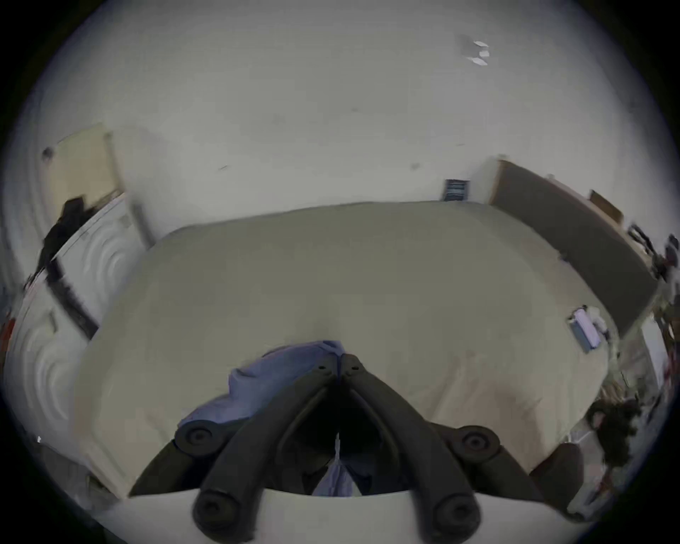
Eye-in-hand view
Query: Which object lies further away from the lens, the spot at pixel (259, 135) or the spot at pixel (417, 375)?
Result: the spot at pixel (259, 135)
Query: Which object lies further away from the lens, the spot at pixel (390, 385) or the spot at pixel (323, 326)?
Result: the spot at pixel (323, 326)
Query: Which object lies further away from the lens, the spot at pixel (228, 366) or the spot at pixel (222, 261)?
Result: the spot at pixel (222, 261)
